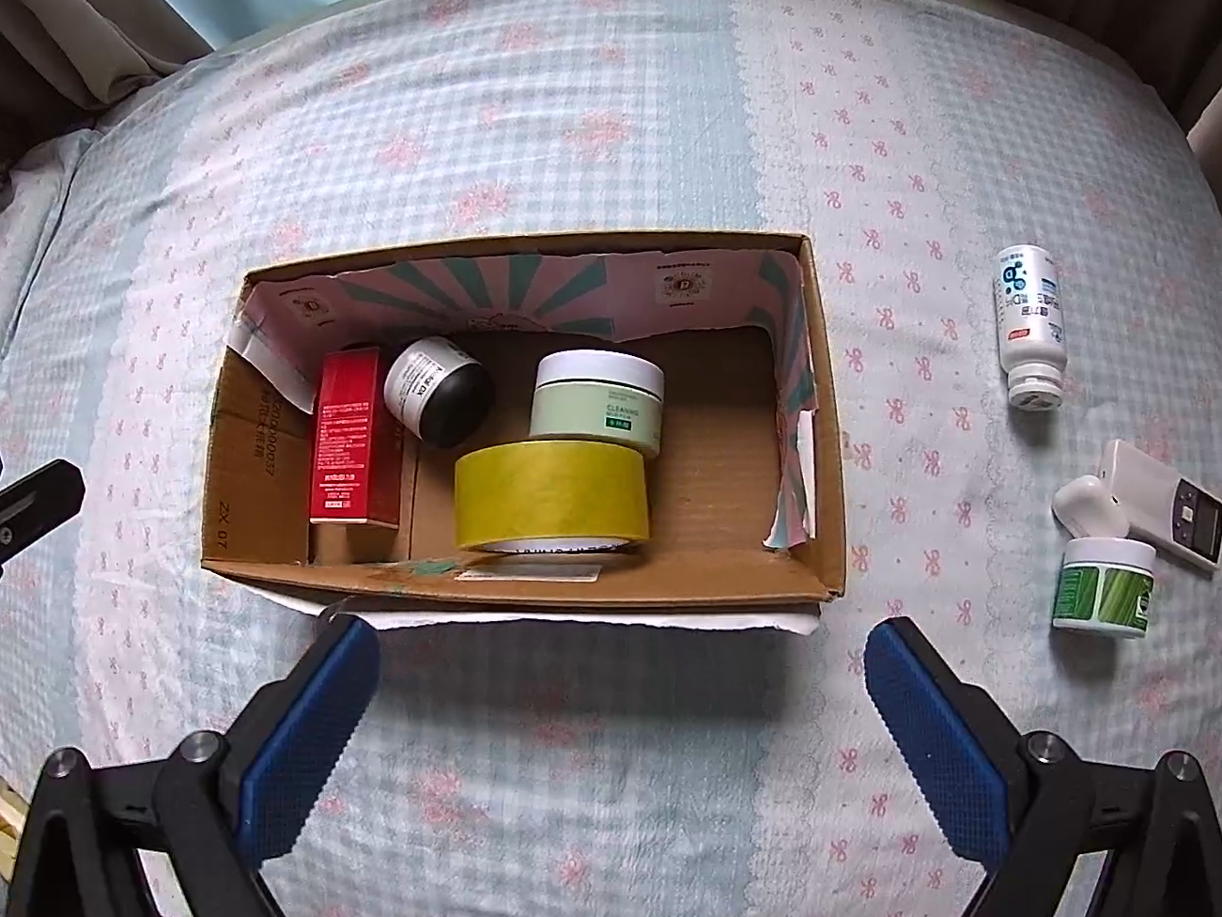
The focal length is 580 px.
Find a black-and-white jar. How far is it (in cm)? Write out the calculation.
Location: (440, 391)
Edge pixels: (406, 429), (468, 356)
Size in the image = √((468 − 406)² + (429 − 356)²) = 96 px
Real size ≈ 5.4 cm
Depth = focal length × real size / size in the image = 580 × 5.4 / 96 = 32.6 cm
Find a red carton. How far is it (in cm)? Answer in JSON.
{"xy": [348, 438], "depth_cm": 30.9}
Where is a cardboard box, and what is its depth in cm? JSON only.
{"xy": [524, 579], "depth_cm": 25.4}
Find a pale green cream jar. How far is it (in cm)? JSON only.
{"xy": [599, 400], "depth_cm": 27.7}
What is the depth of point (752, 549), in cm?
31.3
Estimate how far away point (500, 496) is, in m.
0.251
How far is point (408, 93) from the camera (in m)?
0.422
